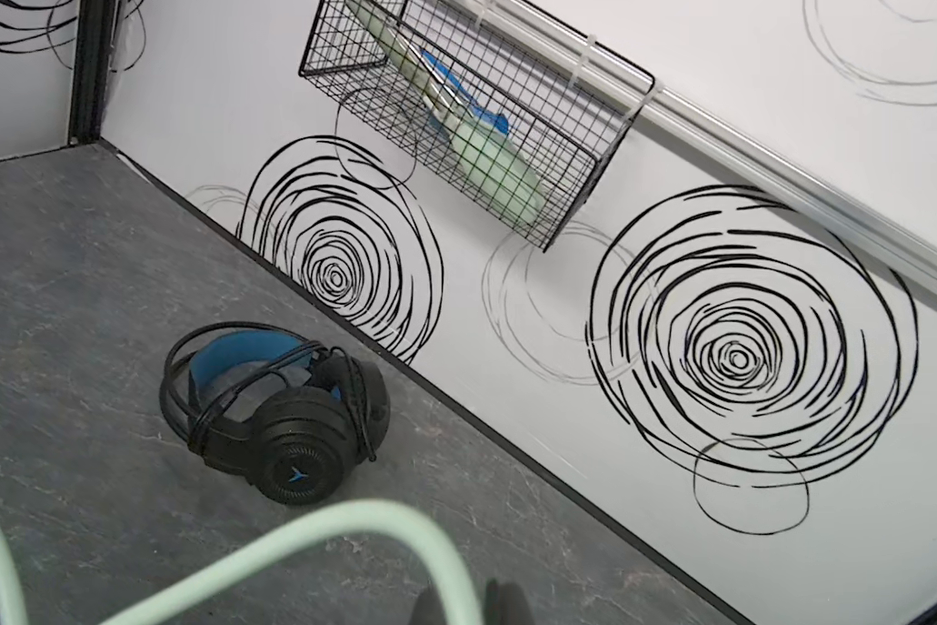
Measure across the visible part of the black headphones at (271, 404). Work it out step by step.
True span ≈ 14.5 cm
Opposite edges: (240, 474), (302, 337)
Apparent span = √((302 - 240)² + (474 - 337)²) = 150 px
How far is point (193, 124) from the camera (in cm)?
85.6
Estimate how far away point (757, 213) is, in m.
0.60
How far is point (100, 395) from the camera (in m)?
0.57
